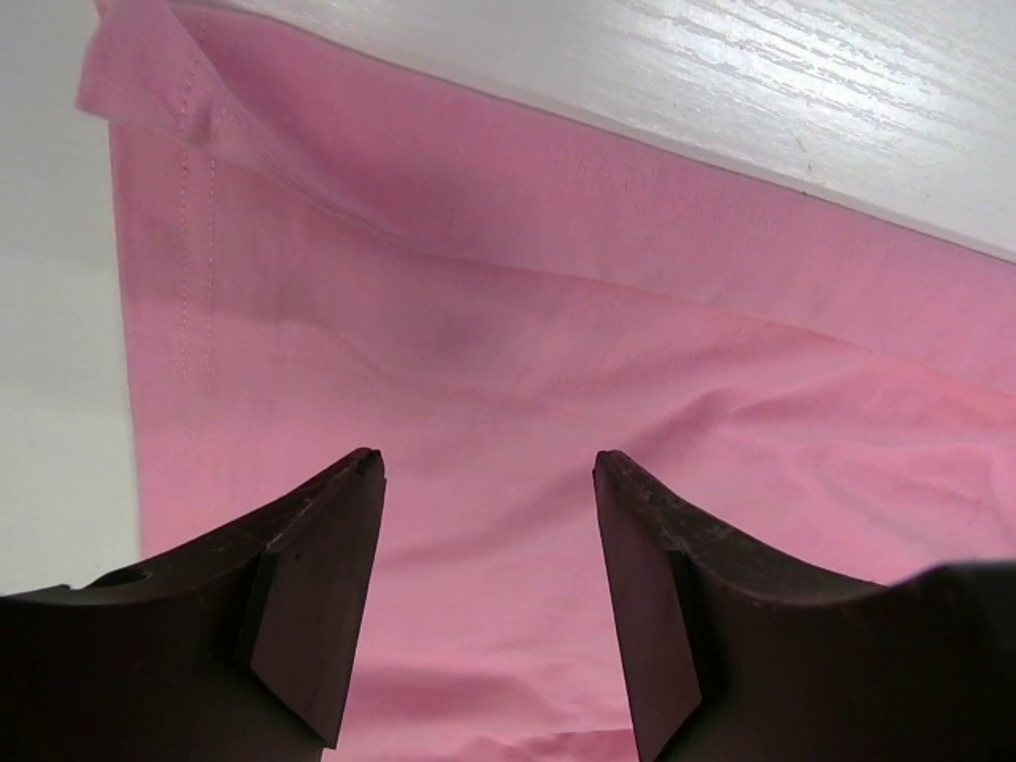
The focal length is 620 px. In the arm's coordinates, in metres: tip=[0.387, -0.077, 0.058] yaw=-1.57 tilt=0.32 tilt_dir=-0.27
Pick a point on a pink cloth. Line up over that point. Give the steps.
Pink cloth: at (484, 289)
Where the gripper would land: (479, 366)
Offset right in the image ≈ 0.002 m
Offset up in the image ≈ 0.025 m
Image right, in the arm's axes = (cos(yaw), sin(yaw)) = (cos(-1.57), sin(-1.57)) = (0.001, -1.000)
Image up, in the arm's axes = (-sin(yaw), cos(yaw)) = (1.000, 0.001)
Move = offset right * image right + offset up * image up = 0.002 * (0.001, -1.000) + 0.025 * (1.000, 0.001) = (0.025, -0.002) m
New position = tip + move = (0.387, -0.077) + (0.025, -0.002) = (0.412, -0.079) m
Distance to move = sqrt(0.025^2 + (-0.002)^2) = 0.025 m
Lined up to begin with (within 0.02 m)? 0.025 >= 0.02, so no
